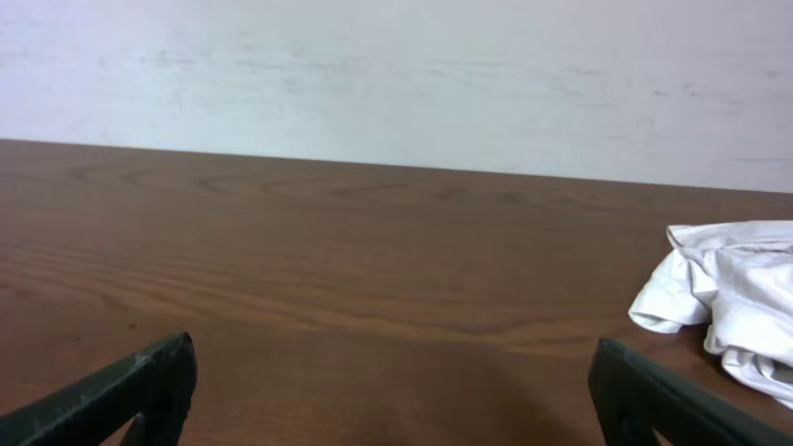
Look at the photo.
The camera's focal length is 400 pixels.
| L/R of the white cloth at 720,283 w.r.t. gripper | Right. |
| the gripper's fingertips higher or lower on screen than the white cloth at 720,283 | Lower. |
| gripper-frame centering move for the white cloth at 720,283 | 26 centimeters right and 11 centimeters down. |
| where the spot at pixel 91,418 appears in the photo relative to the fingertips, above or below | Below. |
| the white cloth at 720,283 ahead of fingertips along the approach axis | 20 centimeters. |
